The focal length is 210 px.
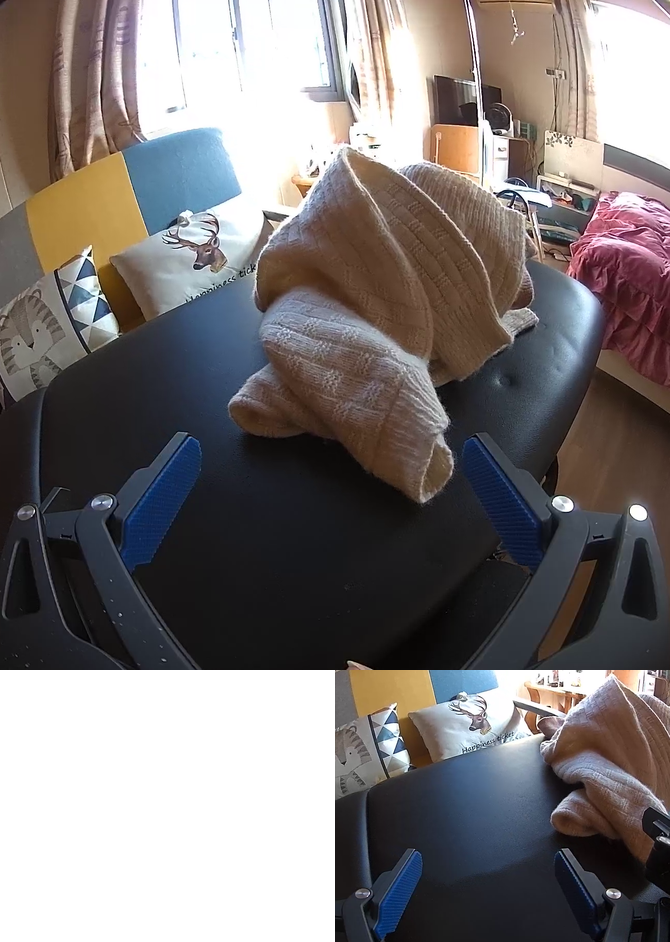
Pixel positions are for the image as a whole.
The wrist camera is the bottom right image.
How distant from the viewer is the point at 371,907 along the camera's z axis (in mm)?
63

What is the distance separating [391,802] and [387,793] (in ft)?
0.133

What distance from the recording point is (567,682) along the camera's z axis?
3.943 feet

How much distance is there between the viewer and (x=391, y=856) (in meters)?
0.297

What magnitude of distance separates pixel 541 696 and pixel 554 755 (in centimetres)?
119.2

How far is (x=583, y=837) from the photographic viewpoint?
1.032 ft

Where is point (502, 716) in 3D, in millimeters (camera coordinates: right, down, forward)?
(6, -419, 918)

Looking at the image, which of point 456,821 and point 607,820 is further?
point 456,821

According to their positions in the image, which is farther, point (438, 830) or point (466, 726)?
point (466, 726)

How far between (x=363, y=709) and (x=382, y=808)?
66.3 centimetres

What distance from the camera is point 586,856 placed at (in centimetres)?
28.8

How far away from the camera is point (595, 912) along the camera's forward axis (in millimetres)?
66

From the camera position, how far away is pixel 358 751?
2.245 ft

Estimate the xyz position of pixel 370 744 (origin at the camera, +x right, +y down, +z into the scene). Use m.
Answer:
(-0.539, -0.247, 0.700)

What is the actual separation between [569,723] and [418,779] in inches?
13.98

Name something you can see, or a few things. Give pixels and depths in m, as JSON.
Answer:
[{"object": "deer cushion", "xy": [471, 729], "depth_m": 0.849}, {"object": "sweater", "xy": [621, 760], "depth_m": 0.326}, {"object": "tiger cushion", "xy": [353, 760], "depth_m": 0.680}]

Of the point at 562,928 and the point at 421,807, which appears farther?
the point at 421,807

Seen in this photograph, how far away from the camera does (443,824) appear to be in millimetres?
350
